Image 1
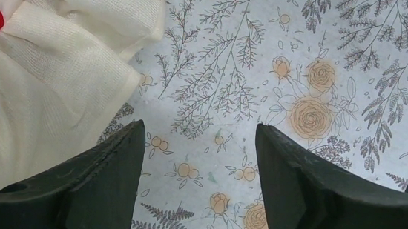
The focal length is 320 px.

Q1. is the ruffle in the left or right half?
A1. left

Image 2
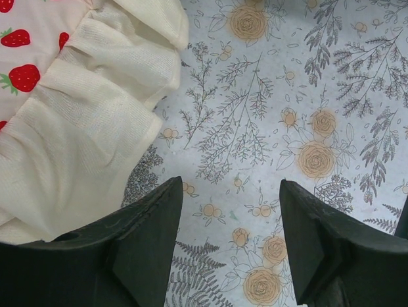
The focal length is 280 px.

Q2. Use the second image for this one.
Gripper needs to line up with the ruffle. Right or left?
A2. left

